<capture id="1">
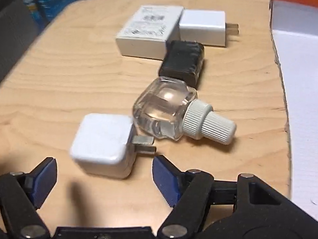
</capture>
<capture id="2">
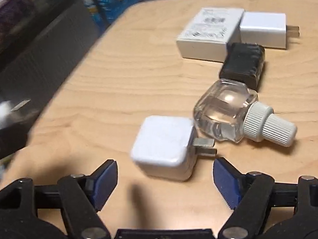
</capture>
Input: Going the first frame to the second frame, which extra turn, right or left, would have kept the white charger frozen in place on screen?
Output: right
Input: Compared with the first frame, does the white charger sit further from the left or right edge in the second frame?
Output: left
